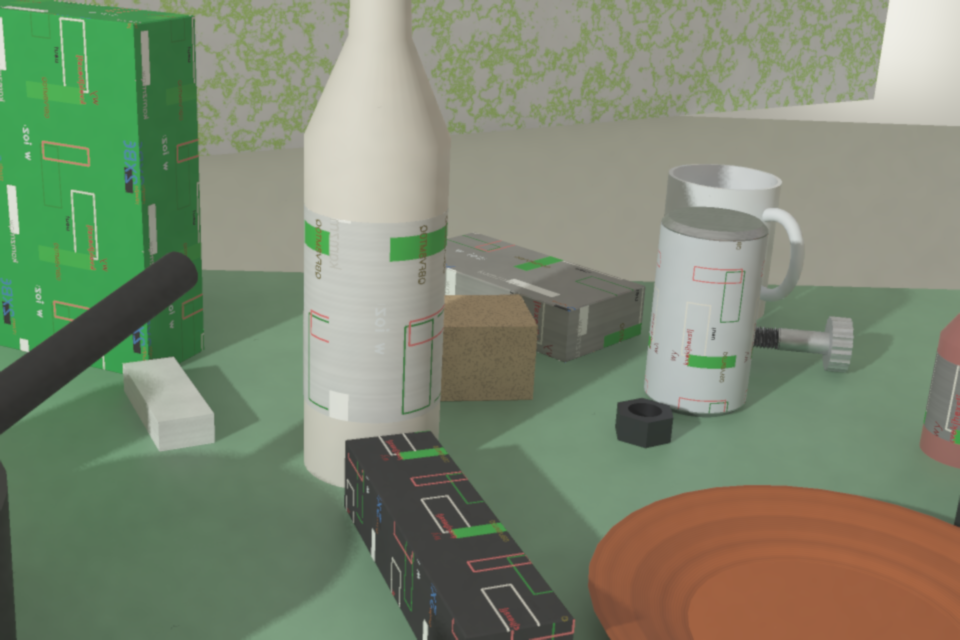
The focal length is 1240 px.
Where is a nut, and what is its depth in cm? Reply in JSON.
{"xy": [643, 422], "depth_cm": 73.1}
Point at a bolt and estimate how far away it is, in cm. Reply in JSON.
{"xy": [813, 342], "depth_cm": 85.8}
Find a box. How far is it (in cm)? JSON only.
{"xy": [487, 348], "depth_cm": 77.6}
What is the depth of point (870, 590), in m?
0.59
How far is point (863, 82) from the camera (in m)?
5.71
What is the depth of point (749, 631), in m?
0.55
